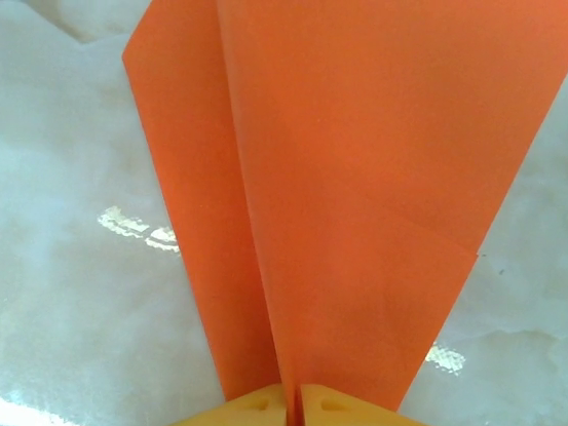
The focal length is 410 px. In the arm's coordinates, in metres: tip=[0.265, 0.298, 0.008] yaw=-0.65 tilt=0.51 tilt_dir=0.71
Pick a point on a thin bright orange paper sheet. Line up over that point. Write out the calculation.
Thin bright orange paper sheet: pixel (340, 143)
Where the gripper would land: (296, 403)
Offset right in the image ≈ 0.011 m
Offset up in the image ≈ 0.060 m
Image right, in the arm's axes = (cos(yaw), sin(yaw)) = (cos(-0.65), sin(-0.65)) = (0.796, -0.605)
Image up, in the arm's axes = (-sin(yaw), cos(yaw)) = (0.605, 0.796)
Move = offset right × image right + offset up × image up = 0.011 × (0.796, -0.605) + 0.060 × (0.605, 0.796) = (0.045, 0.041) m
New position = tip + move = (0.265, 0.298) + (0.045, 0.041) = (0.310, 0.339) m
Length of the move = √(0.045² + 0.041²) = 0.061 m
Lined up before moving (within 0.02 m)? 0.061 ≥ 0.02, so no
